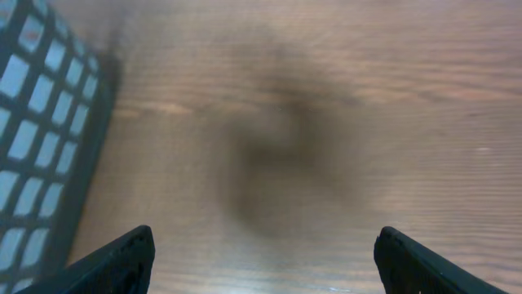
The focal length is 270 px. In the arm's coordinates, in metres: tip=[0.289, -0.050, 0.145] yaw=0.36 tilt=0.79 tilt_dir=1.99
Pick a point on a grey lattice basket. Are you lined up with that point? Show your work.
Grey lattice basket: pixel (57, 95)
Where the gripper would land if lowered vertically: (273, 240)
Error right in the picture ≈ -0.171 m
Error up in the picture ≈ 0.109 m
Picture right, in the arm's axes = (cos(yaw), sin(yaw)) = (cos(0.36), sin(0.36)) = (0.936, 0.352)
Picture up, in the arm's axes = (-sin(yaw), cos(yaw)) = (-0.352, 0.936)
Move = error right × picture right + error up × picture up = -0.171 × (0.936, 0.352) + 0.109 × (-0.352, 0.936) = (-0.198, 0.042) m
Target = tip + move = (0.289, -0.050) + (-0.198, 0.042) = (0.091, -0.008) m
Distance to move = √((-0.198)² + 0.042²) = 0.202 m
Lined up (within 0.02 m)? 0.202 ≥ 0.02, so no
